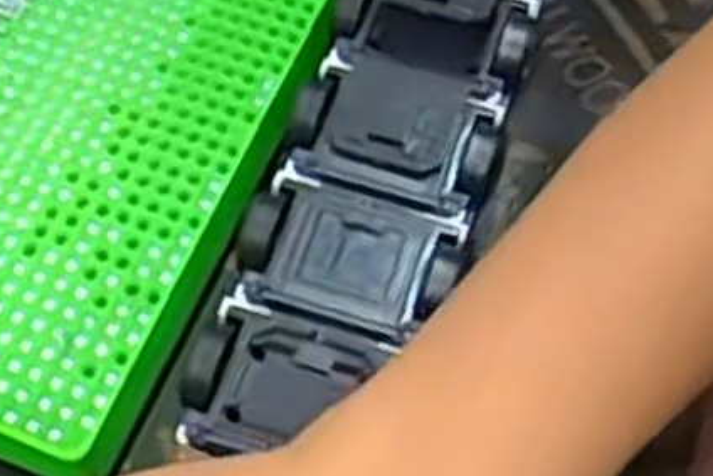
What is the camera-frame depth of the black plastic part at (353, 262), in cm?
38.2
